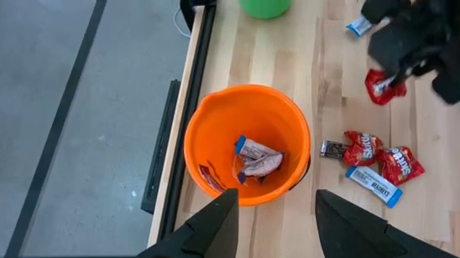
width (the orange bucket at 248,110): 166 mm
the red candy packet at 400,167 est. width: 56 mm
